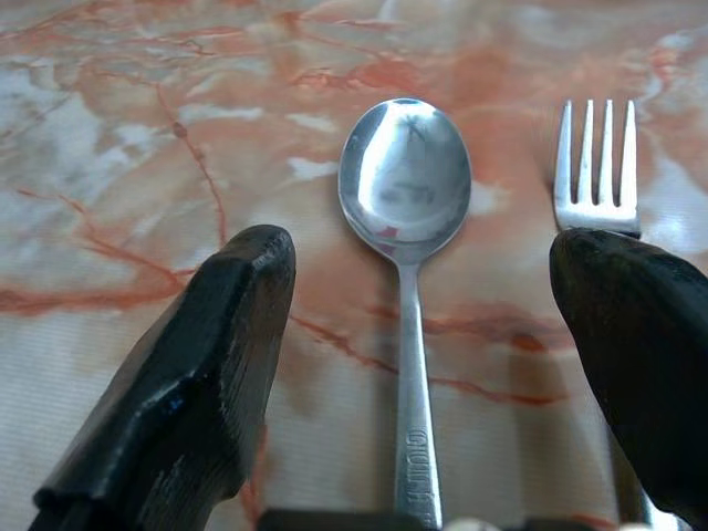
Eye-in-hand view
Question: What's the camera's distance to the steel fork seen at [597, 215]?
(A) 122 millimeters
(B) 242 millimeters
(C) 61 millimeters
(D) 481 millimeters
Answer: A

Question: between the spot at [584, 116] and the spot at [315, 249] which is further from camera
(A) the spot at [315, 249]
(B) the spot at [584, 116]
Answer: B

Question: The spot at [113, 111] or the shiny steel spoon seen at [406, 211], which one's closer?
(A) the shiny steel spoon seen at [406, 211]
(B) the spot at [113, 111]
Answer: A

Question: Of the two, the spot at [133, 33] and the spot at [102, 142], which one is farther back?
(A) the spot at [133, 33]
(B) the spot at [102, 142]
Answer: A

Question: How long would a straight line from the shiny steel spoon seen at [406, 211] to the steel fork seen at [597, 215] be?
(A) 26 millimeters
(B) 53 millimeters
(C) 213 millimeters
(D) 106 millimeters
Answer: B

Question: What's the extra depth of the spot at [330, 325] beyond the spot at [611, 466]?
(A) 26 millimeters
(B) 47 millimeters
(C) 84 millimeters
Answer: A

